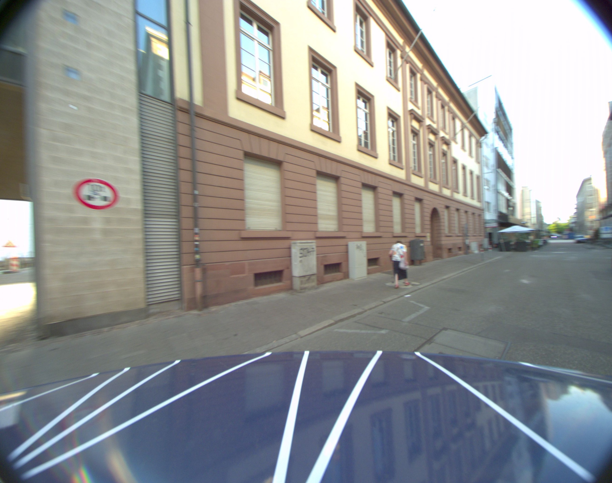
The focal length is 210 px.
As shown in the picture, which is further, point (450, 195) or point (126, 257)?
point (450, 195)

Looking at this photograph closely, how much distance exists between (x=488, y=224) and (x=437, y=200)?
50.3ft

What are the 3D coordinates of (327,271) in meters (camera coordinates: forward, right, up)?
(7.64, 0.72, -0.99)

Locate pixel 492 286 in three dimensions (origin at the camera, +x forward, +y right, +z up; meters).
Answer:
(7.57, 6.52, -1.49)

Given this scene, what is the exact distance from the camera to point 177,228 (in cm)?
472

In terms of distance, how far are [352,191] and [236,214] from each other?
513cm

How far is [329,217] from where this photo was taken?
27.1 feet

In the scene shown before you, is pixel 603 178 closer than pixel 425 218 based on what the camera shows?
No

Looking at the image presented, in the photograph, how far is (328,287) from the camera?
7.52 meters

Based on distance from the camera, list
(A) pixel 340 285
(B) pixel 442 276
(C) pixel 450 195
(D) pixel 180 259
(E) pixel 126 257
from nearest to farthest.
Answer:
1. (E) pixel 126 257
2. (D) pixel 180 259
3. (A) pixel 340 285
4. (B) pixel 442 276
5. (C) pixel 450 195

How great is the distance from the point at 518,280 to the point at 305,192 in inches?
347

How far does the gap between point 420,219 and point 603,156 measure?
54.6m

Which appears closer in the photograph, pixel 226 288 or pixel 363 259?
pixel 226 288

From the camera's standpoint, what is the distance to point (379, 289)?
294 inches

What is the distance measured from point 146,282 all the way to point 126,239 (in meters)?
0.97

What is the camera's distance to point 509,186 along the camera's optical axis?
38092 millimetres

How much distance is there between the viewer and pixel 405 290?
707cm

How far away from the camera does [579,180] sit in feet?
225

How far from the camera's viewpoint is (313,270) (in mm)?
6769

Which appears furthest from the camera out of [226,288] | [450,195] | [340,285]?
[450,195]

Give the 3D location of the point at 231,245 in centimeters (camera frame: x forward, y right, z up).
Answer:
(549, -193, -4)

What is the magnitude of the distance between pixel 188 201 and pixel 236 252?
1622 mm

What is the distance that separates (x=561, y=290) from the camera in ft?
21.2
